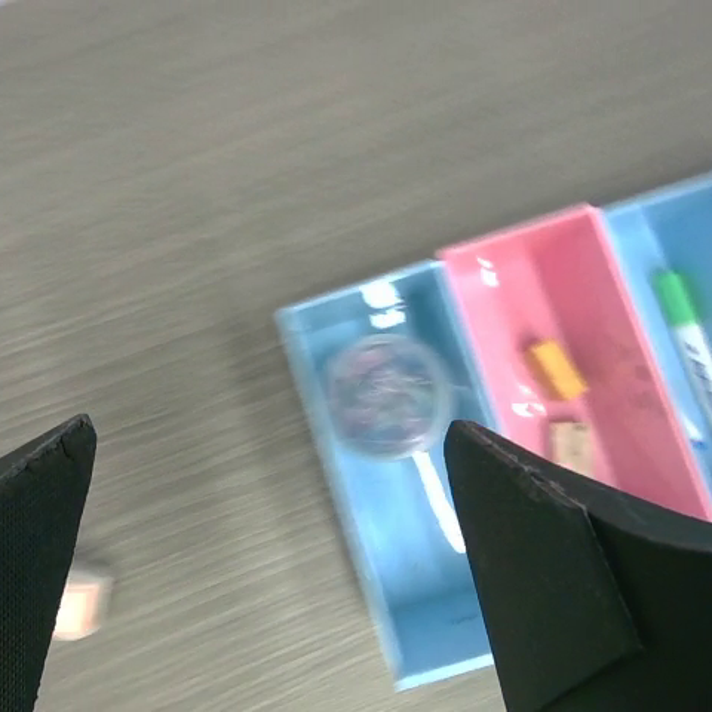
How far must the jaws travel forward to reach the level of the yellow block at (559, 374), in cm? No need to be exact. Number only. 10
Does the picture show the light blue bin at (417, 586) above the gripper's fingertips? no
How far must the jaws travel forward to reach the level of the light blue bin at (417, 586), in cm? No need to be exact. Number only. 2
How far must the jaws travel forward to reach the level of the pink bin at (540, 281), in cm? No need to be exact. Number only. 16
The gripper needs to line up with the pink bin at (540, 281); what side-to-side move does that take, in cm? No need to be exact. 15 right
